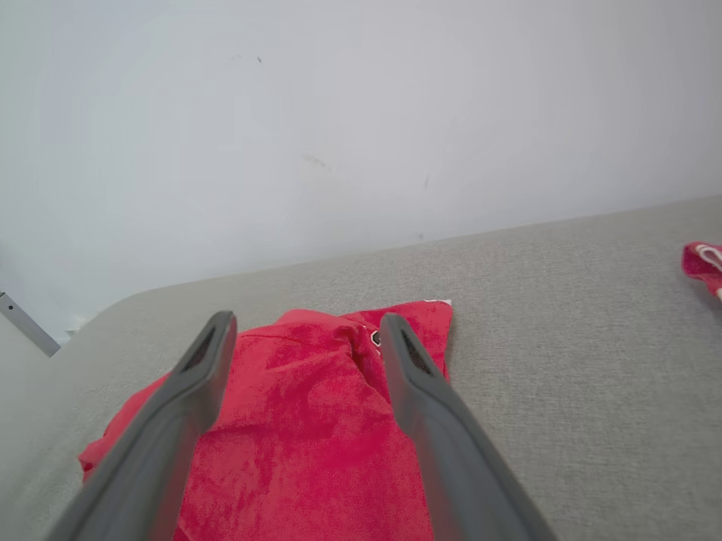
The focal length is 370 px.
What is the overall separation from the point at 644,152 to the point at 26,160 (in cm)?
110.1

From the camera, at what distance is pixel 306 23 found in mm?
532

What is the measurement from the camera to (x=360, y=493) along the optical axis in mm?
193

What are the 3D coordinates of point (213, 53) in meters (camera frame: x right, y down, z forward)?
(-0.231, -0.339, 0.576)

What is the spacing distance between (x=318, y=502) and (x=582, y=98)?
54.1 centimetres

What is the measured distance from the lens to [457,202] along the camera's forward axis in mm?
606

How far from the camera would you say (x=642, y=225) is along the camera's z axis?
0.351m

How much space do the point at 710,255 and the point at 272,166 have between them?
1.880 feet

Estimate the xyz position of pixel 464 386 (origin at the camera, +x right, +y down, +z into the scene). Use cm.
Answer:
(6.8, 7.8, 25.6)

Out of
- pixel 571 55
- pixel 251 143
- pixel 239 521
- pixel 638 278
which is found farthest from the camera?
pixel 251 143

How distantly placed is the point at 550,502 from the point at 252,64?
24.99 inches

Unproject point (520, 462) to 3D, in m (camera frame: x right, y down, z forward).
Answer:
(0.086, 0.104, 0.206)

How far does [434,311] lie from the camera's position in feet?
0.957

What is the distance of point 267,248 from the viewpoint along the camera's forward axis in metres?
0.745

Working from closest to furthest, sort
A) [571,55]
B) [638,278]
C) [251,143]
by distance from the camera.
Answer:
[638,278]
[571,55]
[251,143]

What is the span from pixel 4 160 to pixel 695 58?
118.0 centimetres

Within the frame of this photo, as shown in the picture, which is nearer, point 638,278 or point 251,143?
point 638,278

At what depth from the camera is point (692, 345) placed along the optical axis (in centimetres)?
23.1

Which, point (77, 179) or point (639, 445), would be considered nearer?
point (639, 445)

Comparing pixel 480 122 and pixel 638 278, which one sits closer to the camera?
pixel 638 278

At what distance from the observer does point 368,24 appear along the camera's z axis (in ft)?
1.696

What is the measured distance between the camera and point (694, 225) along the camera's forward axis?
12.89 inches

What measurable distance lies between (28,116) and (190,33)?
0.415 metres
